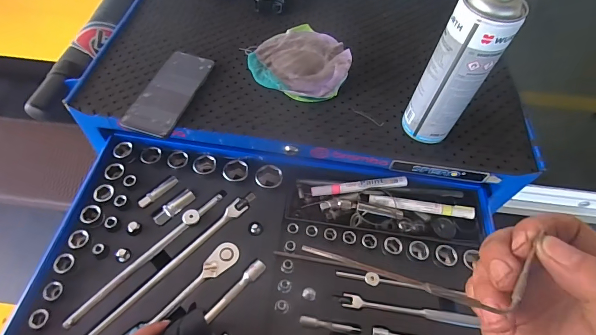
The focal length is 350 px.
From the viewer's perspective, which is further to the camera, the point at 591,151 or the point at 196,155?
the point at 591,151

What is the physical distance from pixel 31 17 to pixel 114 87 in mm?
1304

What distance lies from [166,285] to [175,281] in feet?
0.040

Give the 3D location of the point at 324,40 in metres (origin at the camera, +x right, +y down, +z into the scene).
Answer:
(0.044, -0.216, 0.593)

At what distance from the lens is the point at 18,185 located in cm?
111.3

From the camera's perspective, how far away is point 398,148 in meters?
0.499

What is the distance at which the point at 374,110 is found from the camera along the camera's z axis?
532mm

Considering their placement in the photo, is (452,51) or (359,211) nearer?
(452,51)

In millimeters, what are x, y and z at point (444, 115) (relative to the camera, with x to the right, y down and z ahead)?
(185, -66, 459)

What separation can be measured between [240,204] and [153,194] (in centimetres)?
13.1

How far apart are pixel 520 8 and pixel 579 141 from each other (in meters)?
2.042

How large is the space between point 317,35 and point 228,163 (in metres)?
0.270

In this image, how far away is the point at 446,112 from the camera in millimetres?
454

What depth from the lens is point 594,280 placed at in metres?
0.178

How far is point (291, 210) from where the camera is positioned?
1.742 feet

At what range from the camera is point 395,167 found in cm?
51.0

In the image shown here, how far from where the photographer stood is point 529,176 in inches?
19.82

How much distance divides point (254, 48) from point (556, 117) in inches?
84.17

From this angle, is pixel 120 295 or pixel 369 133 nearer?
pixel 120 295

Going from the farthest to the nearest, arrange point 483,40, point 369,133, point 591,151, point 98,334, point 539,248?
point 591,151 > point 369,133 > point 98,334 > point 483,40 > point 539,248

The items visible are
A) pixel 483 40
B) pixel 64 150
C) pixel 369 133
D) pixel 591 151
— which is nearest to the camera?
pixel 483 40

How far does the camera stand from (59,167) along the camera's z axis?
108.8cm

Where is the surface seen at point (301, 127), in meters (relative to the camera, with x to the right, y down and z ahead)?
(0.004, -0.057, 0.498)
